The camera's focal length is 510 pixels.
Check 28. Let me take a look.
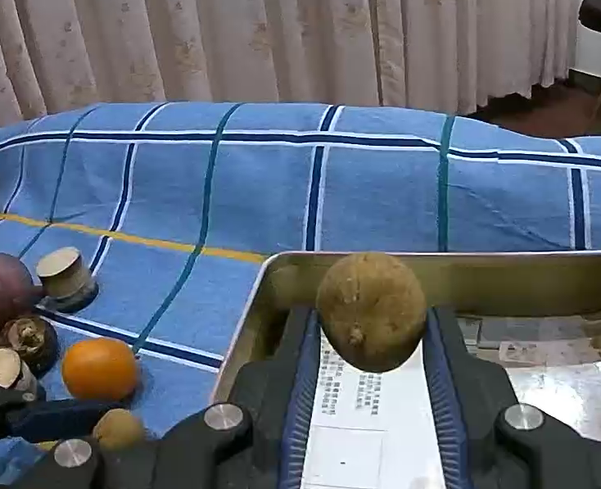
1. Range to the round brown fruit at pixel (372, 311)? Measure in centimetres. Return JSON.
{"value_cm": 11.1}
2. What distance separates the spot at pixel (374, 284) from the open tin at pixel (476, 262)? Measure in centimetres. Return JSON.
{"value_cm": 12.5}
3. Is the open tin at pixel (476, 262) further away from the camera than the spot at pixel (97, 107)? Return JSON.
{"value": false}
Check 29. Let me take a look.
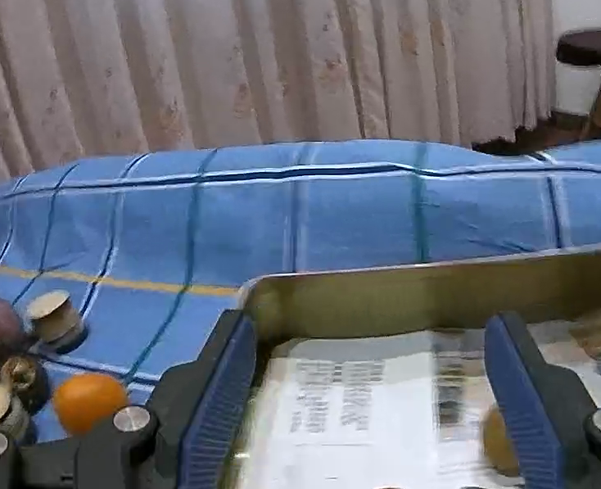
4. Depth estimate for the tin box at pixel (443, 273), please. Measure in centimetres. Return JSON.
{"value_cm": 22.6}
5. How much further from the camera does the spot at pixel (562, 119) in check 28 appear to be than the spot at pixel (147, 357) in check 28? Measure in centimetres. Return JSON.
{"value_cm": 157.6}
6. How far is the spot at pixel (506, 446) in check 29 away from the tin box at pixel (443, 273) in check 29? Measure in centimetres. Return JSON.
{"value_cm": 8.7}
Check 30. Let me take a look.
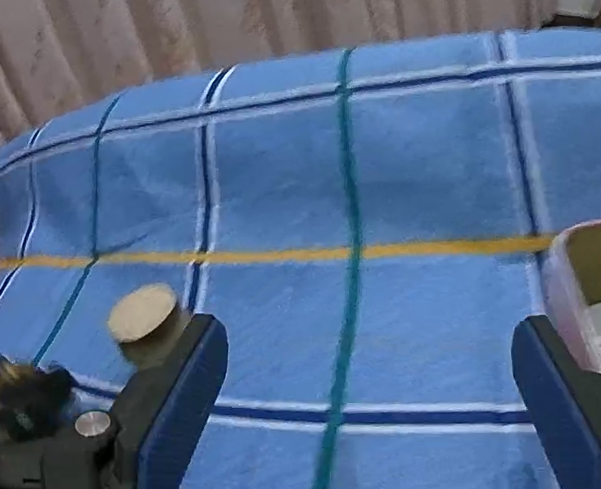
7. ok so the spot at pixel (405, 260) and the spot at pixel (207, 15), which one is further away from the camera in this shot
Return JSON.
{"value": "spot at pixel (207, 15)"}
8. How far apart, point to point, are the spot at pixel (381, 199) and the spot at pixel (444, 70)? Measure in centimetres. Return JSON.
{"value_cm": 6.8}
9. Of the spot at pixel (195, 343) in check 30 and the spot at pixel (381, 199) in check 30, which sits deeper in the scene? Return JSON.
{"value": "spot at pixel (381, 199) in check 30"}
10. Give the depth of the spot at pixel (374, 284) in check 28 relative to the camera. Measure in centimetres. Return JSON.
{"value_cm": 11.2}
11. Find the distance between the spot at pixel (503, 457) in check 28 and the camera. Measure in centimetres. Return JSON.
{"value_cm": 7.3}
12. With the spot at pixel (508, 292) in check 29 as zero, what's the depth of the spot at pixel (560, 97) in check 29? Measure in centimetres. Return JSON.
{"value_cm": 196.9}
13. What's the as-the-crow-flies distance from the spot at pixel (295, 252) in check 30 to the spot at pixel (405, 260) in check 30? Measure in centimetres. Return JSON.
{"value_cm": 5.1}
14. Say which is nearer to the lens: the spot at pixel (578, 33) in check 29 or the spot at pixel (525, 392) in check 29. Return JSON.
{"value": "spot at pixel (525, 392) in check 29"}
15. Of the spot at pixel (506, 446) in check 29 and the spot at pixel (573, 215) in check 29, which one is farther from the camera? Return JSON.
{"value": "spot at pixel (573, 215) in check 29"}
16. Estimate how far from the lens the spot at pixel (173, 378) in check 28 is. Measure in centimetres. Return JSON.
{"value_cm": 24.9}
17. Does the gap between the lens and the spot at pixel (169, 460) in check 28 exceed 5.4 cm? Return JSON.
{"value": true}
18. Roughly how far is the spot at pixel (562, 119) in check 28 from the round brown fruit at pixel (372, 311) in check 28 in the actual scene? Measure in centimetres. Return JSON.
{"value_cm": 209.6}
